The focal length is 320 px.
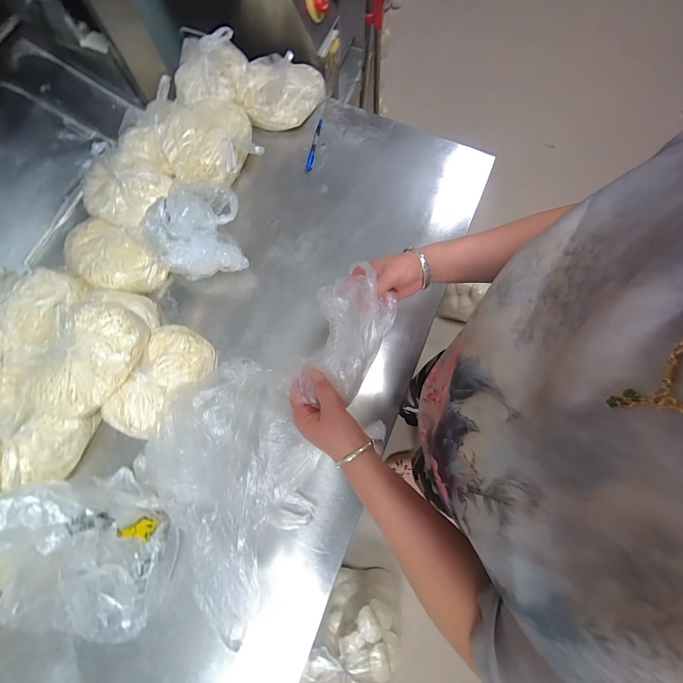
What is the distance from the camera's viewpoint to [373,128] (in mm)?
759

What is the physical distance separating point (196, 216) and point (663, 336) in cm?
68.0

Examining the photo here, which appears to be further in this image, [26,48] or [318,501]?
[26,48]

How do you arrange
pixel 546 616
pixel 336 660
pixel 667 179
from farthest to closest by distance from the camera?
pixel 336 660, pixel 667 179, pixel 546 616

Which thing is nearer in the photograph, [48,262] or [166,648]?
[166,648]

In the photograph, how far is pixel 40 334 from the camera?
533 mm

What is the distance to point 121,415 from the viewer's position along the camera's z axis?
522mm

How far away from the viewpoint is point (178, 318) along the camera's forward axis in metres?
0.642

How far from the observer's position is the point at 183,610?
529mm

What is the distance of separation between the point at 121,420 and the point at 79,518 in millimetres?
141

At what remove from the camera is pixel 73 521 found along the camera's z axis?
1.429 ft

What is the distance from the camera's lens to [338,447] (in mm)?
356

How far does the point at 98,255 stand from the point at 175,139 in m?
0.279

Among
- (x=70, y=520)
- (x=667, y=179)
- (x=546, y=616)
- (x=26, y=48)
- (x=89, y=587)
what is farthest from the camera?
(x=26, y=48)

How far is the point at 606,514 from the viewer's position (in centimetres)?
17.0

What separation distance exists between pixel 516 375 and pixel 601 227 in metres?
0.122

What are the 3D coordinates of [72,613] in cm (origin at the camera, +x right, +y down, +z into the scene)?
(-40.0, 40.5, 47.8)

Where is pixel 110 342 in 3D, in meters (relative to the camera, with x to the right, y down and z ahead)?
(-0.380, 0.001, 0.527)

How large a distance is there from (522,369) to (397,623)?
1074 mm

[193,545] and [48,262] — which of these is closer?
[193,545]

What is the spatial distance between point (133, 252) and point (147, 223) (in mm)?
63

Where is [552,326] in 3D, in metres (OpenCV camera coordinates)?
(0.158, -0.012, 0.240)

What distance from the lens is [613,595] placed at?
0.495 ft
